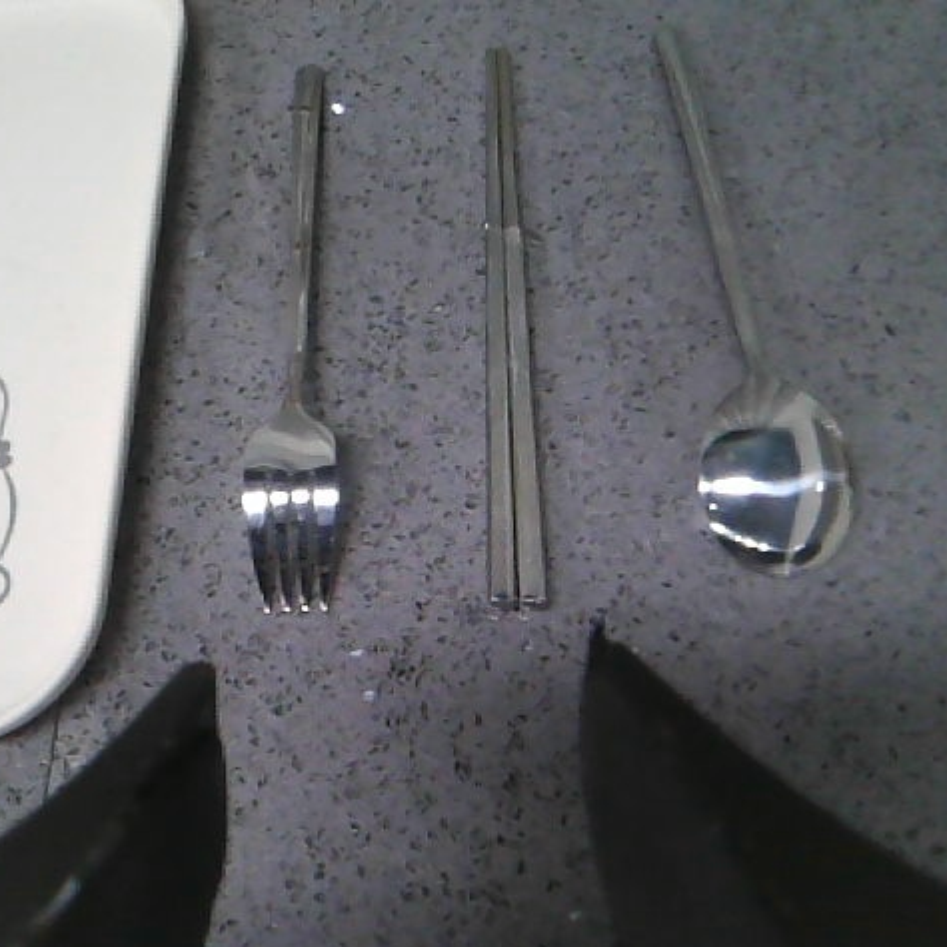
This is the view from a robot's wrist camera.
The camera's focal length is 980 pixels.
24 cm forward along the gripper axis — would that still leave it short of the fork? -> no
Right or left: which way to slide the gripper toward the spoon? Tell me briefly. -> It's right for the spoon.
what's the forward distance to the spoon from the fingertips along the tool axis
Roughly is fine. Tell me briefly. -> Looks like 13 cm.
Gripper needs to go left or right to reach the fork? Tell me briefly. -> Left.
